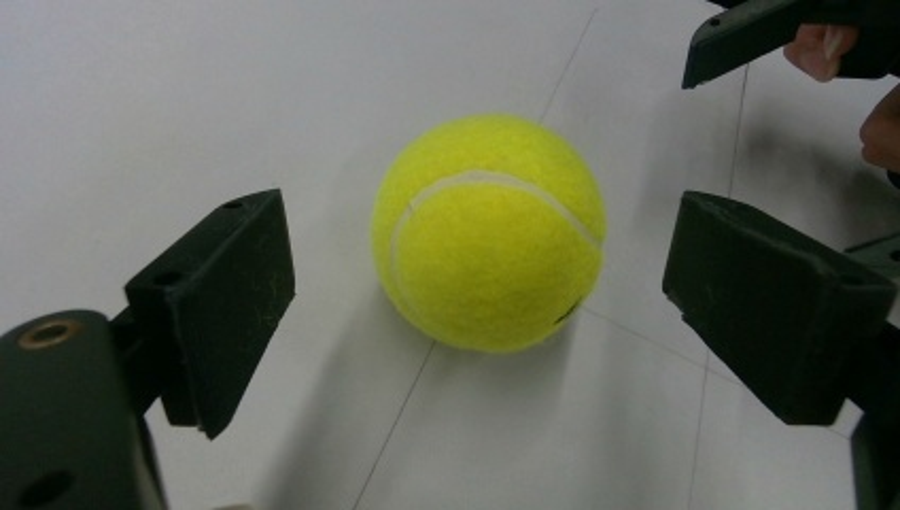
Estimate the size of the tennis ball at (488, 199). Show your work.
Physical span ≈ 5.9 cm
Opposite edges: (488, 115), (488, 351)
Span in pixels = 351 - 115 = 236 px
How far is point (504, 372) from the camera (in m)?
0.149
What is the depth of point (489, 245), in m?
0.103
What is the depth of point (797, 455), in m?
0.156
